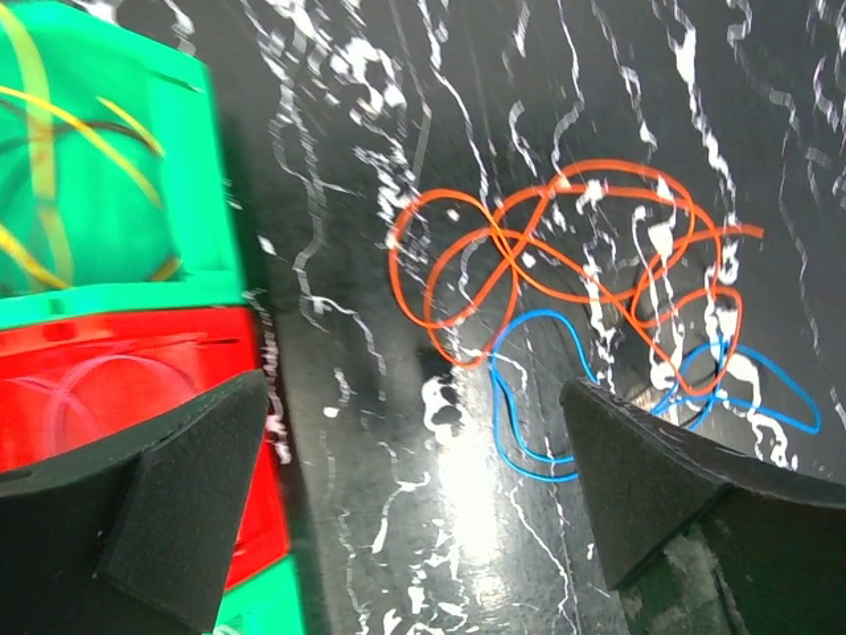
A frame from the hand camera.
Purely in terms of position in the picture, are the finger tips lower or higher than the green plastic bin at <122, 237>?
lower
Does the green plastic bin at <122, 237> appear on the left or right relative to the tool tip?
left
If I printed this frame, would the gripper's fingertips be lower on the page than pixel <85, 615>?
no
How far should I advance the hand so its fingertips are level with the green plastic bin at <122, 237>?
12.3 cm
